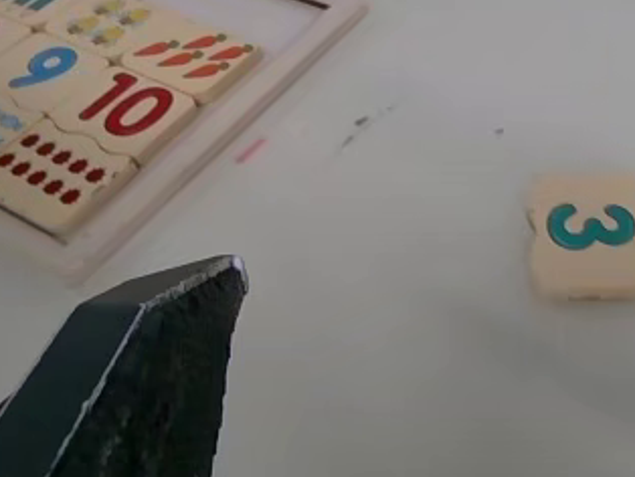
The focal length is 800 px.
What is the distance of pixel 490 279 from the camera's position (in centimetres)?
17.9

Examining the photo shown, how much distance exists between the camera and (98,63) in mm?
248

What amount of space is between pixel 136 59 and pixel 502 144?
0.375 feet

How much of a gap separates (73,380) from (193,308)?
0.066ft

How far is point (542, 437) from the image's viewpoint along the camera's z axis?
15.1 cm

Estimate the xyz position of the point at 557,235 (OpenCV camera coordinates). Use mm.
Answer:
(57, -1, 181)

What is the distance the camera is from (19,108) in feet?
0.788

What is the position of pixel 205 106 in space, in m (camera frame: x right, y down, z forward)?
(-0.032, -0.038, 0.232)

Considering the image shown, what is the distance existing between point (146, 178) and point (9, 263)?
0.128ft

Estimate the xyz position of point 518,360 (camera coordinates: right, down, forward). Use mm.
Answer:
(43, 26, 164)

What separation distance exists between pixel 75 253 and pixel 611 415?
133 millimetres

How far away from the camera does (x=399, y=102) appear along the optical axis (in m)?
0.224

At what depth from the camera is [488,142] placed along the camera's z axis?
0.681ft

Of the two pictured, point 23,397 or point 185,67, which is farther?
point 185,67

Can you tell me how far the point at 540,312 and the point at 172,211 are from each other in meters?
0.098

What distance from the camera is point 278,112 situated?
22.8 centimetres

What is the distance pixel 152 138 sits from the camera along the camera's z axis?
0.729ft

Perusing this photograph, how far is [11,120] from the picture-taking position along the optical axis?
237 millimetres

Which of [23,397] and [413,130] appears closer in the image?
[23,397]

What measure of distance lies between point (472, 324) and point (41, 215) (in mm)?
113
